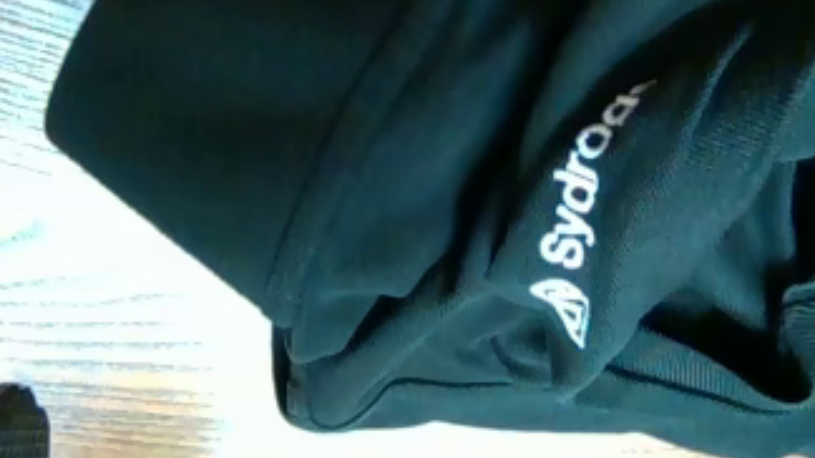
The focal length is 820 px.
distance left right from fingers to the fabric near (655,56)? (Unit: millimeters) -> 40 mm to the right.
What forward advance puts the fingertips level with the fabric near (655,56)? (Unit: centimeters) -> 7.1 cm.
